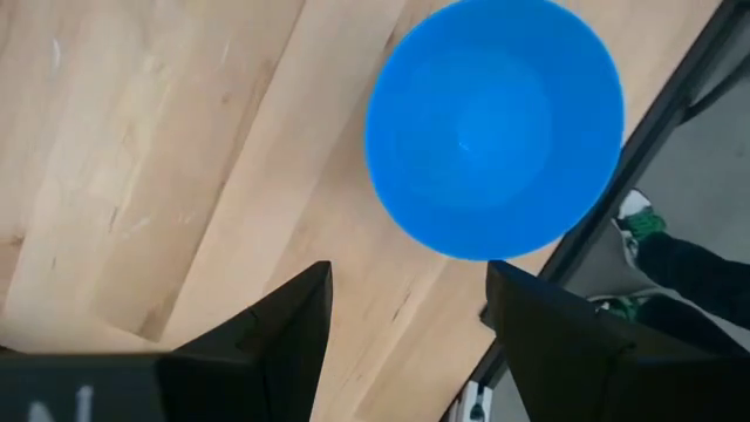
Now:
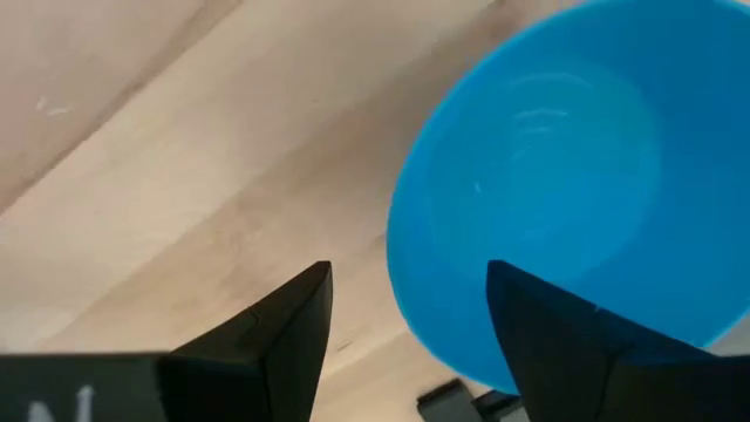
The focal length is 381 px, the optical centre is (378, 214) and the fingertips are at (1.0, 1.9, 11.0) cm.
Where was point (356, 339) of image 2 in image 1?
[413, 288]
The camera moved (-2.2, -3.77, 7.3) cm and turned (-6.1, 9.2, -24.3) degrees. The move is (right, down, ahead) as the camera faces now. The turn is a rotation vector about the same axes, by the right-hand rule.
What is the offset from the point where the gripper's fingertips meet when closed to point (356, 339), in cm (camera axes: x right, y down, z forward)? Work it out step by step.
Same point in image 1: (413, 288)
Lens distortion: small
Corrected for the turn = (413, 288) rotated by (6.1, -9.2, 24.3) degrees = (329, 243)
Shift in y = 243 - 339 = -96 px
Pixels from centre = 243 - 214 = 29 px
Depth = (focal length · move down - pixels from centre · move ahead) / shift = (381 · (-3.77) - 29 · 7.3) / (-96) = (-1436.37 - 211.7) / (-96) = -1648.07 / (-96) = 17.2 cm
Right of the camera = (x - centre x) · depth / focal length = (356 - 378) · 17.2 / 381 = -1.0 cm
Down from the camera = (y - centre y) · depth / focal length = (339 - 214) · 17.2 / 381 = 5.6 cm
From the fingertips = (right, down, depth) - fingertips = (-1.0, 5.6, 17.2) - (1.0, 1.9, 11.0) = (-2.0, 3.7, 6.2) cm
Between the fingers? no
